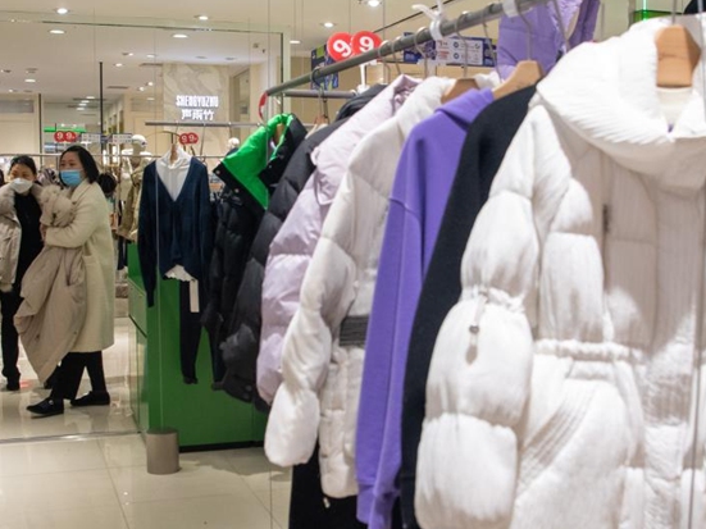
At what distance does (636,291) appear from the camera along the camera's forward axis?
1404 millimetres

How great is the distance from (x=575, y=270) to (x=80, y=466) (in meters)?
3.82

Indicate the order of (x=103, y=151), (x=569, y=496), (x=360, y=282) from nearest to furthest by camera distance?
(x=569, y=496) → (x=360, y=282) → (x=103, y=151)

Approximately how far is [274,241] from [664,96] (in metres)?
1.07

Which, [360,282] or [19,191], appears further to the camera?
[19,191]

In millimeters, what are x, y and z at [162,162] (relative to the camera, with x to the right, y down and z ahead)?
(-918, -493, 4559)

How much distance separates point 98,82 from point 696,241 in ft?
12.6

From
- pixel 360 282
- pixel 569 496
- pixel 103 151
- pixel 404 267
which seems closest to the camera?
pixel 569 496

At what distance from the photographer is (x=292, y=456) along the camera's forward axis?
6.49 ft

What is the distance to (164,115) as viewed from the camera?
15.5ft

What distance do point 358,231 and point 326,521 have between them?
2.51ft

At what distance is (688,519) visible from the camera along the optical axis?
1.39 m

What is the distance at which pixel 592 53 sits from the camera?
1.42 m

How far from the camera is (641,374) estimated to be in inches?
55.8

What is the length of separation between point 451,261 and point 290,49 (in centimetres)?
380

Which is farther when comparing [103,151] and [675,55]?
[103,151]

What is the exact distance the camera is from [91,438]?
5.13 metres

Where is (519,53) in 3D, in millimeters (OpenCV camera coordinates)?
(358, -456, 2098)

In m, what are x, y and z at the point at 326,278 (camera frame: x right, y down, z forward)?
(-0.06, 0.03, 1.97)

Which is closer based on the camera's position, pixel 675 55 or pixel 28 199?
pixel 675 55

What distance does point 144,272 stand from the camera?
4.63m

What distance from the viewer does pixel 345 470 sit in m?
2.03

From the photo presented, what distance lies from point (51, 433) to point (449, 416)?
4.26 meters
